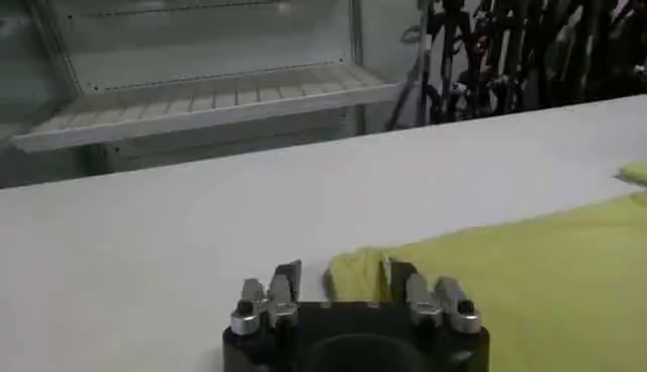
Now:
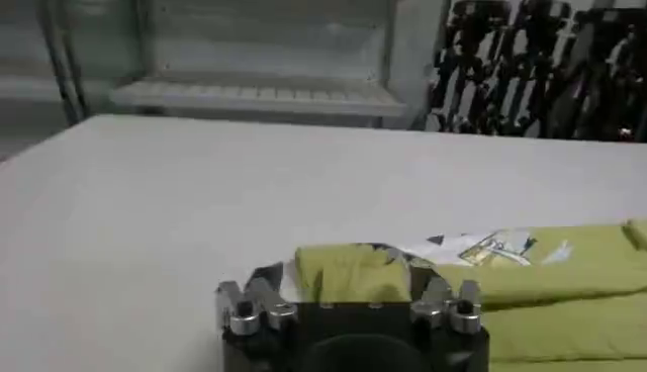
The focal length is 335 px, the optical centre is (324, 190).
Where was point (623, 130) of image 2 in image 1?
[636, 68]
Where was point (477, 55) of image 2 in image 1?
[464, 8]
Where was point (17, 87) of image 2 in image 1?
out of view
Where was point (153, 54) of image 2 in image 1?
[72, 76]
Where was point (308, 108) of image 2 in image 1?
[279, 110]
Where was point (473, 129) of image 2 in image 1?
[472, 97]
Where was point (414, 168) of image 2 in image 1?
[480, 197]
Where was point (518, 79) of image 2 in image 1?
[508, 29]
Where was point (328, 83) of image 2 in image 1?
[294, 73]
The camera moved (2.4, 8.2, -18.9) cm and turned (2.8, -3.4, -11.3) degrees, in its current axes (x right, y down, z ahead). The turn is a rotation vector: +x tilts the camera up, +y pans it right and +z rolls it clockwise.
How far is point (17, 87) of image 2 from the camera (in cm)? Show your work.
Same point in image 1: out of view, so can't triangulate
Depth by eye: about 91.4 cm
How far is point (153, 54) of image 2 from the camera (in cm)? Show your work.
Same point in image 1: (72, 76)
Lens distortion: small
Without the rotation = (72, 76) rotated by (-2.8, 3.4, 11.3) degrees = (130, 56)
Disparity in x = 130 - 153 = -23 px
Pixels from centre = 130 - 324 = -194 px
Depth = (focal length * move right - pixels from centre * move ahead) / disparity = (335 * 2.4 - (-194) * (-18.9)) / (-23) = (804 - 3666.6) / (-23) = -2862.6 / (-23) = 124.5 cm
